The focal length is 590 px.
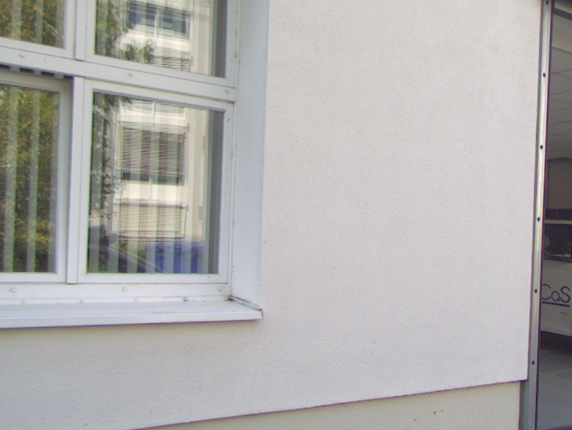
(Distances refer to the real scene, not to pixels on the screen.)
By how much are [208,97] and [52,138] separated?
1.00m

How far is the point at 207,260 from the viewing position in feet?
11.5

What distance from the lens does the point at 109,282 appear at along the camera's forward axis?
3.20m

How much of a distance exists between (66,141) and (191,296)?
1036 mm

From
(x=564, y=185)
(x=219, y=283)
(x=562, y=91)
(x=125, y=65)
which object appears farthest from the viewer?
(x=564, y=185)

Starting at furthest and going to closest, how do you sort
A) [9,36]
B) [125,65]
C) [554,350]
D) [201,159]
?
[554,350] → [201,159] → [125,65] → [9,36]

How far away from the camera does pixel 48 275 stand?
3.08m

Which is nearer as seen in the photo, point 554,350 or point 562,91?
point 562,91

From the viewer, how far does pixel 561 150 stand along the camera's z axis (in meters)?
10.9

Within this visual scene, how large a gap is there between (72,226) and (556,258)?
7000 mm

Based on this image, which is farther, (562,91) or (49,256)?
(562,91)

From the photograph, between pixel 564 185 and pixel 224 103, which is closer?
pixel 224 103

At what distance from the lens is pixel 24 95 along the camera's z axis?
10.7 feet

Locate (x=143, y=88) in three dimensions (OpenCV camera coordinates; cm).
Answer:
(-86, -73, 366)

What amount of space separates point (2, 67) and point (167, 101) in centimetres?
92

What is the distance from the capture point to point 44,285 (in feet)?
10.0

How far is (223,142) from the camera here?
11.6ft

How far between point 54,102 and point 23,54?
29 cm

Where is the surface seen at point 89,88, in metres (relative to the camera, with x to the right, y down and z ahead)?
(-1.10, -0.67, 3.38)

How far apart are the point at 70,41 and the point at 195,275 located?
1.36 metres

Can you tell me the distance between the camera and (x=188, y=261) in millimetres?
3456

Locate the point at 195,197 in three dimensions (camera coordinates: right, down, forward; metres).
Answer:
(-0.57, -0.10, 3.81)

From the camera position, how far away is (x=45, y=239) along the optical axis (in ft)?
10.1
